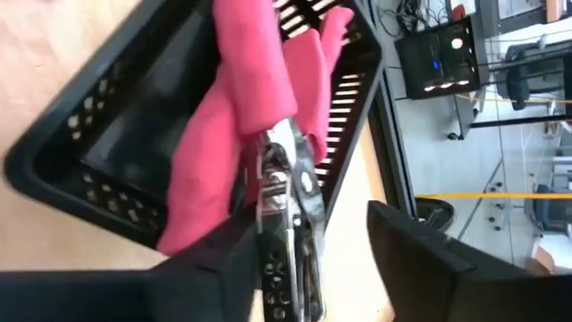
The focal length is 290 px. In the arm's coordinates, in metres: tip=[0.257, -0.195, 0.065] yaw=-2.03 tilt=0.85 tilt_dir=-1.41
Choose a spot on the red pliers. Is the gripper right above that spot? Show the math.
Red pliers: at (259, 116)
Spot straight below the gripper: (314, 211)
Error right in the image ≈ -0.028 m
Error up in the image ≈ 0.031 m
Image right, in the arm's axes = (cos(yaw), sin(yaw)) = (cos(-2.03), sin(-2.03)) = (-0.443, -0.896)
Image up, in the arm's axes = (-sin(yaw), cos(yaw)) = (0.896, -0.443)
Move = error right × image right + error up × image up = -0.028 × (-0.443, -0.896) + 0.031 × (0.896, -0.443) = (0.040, 0.011) m
New position = tip + move = (0.257, -0.195) + (0.040, 0.011) = (0.297, -0.184) m
Length of the move = √(0.040² + 0.011²) = 0.041 m
Lined up (within 0.02 m)? 0.041 ≥ 0.02, so no
